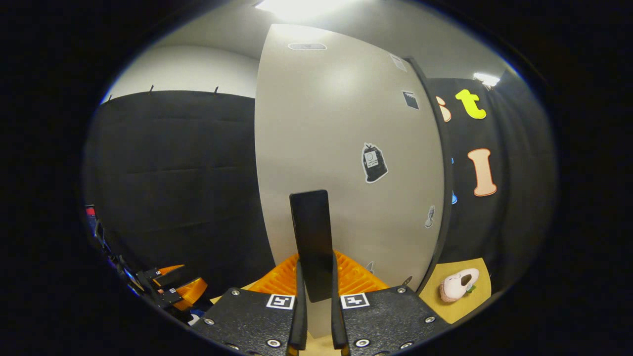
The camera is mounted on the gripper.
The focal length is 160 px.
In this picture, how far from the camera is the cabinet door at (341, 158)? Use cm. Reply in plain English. Looking through the camera, the cabinet door at (341, 158) is about 17.0 cm away.
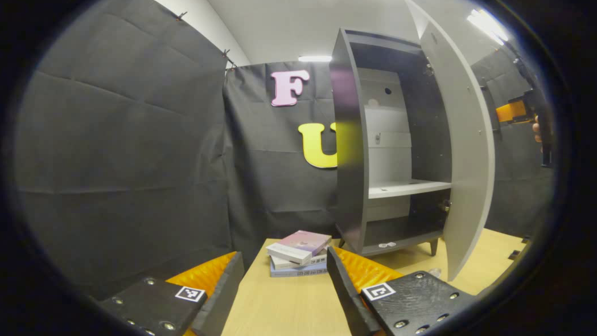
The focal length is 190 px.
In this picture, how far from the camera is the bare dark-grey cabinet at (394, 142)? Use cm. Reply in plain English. Looking through the camera, the bare dark-grey cabinet at (394, 142) is about 80.3 cm away.
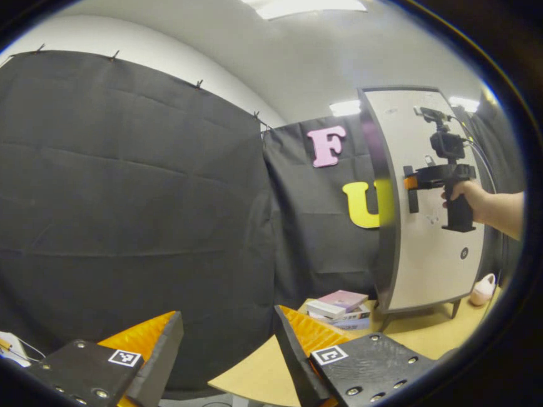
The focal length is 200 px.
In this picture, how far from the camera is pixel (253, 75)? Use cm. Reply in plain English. Looking through the camera, pixel (253, 75) is about 251.3 cm away.
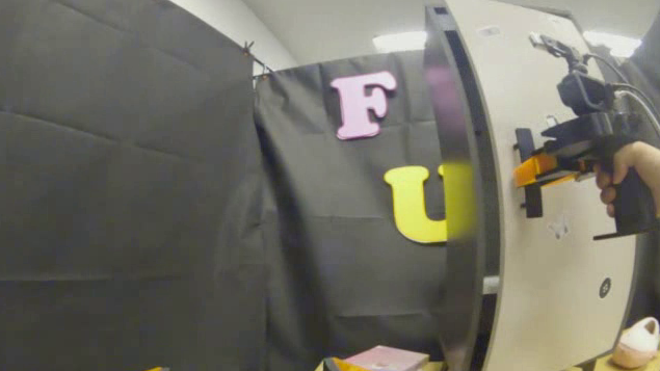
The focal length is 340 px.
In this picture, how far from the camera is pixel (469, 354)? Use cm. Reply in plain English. Looking through the camera, pixel (469, 354) is about 53.3 cm away.
